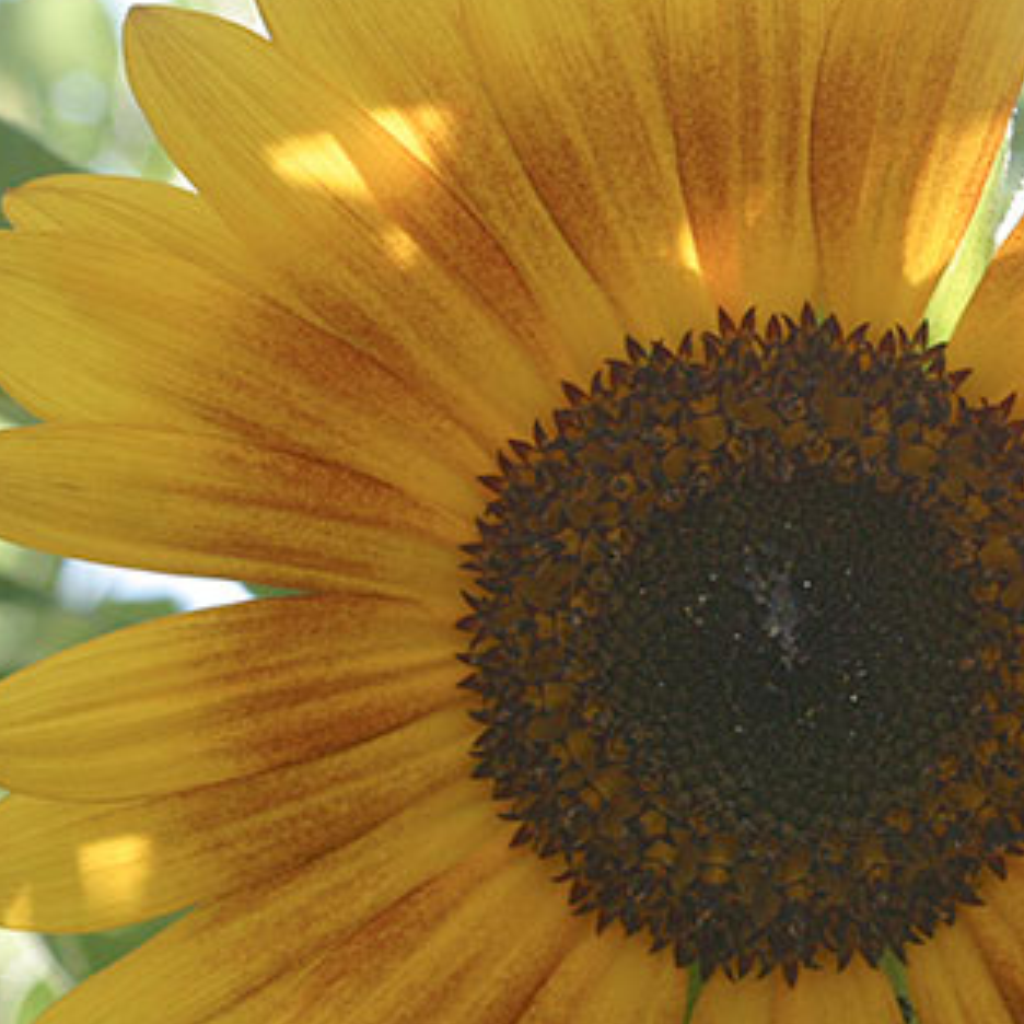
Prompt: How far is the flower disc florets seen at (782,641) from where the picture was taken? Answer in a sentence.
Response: The distance between the lens and the flower disc florets seen at (782,641) is 351 mm.

